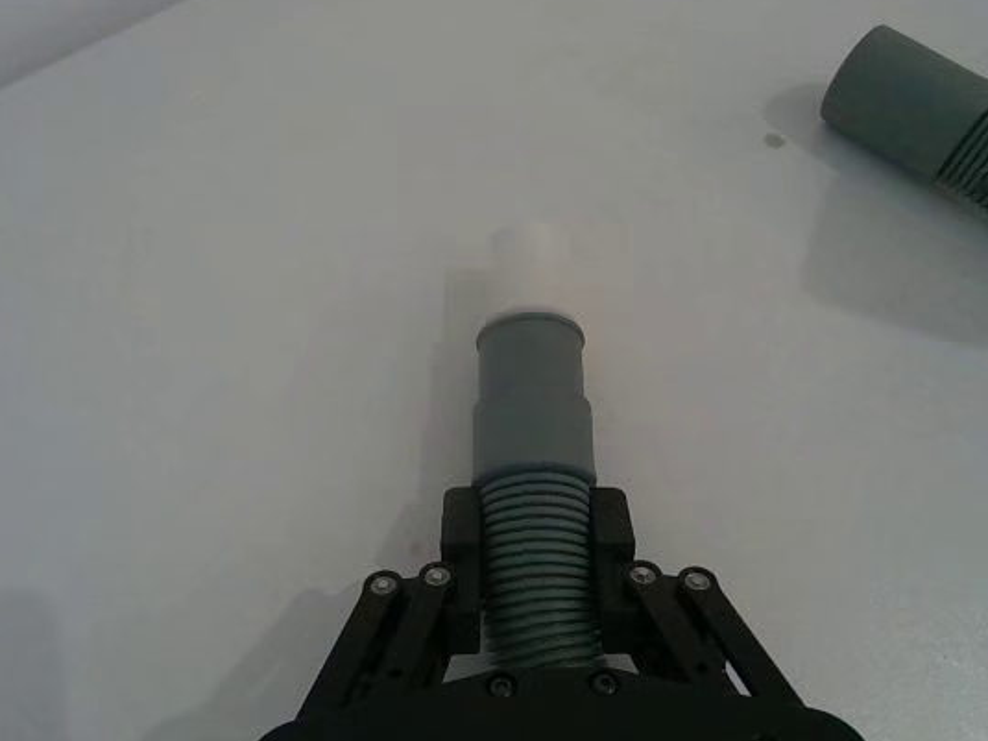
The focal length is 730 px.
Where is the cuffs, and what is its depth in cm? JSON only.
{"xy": [536, 385], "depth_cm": 15.0}
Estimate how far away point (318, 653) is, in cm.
12.2
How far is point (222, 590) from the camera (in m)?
0.123
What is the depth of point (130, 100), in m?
0.164
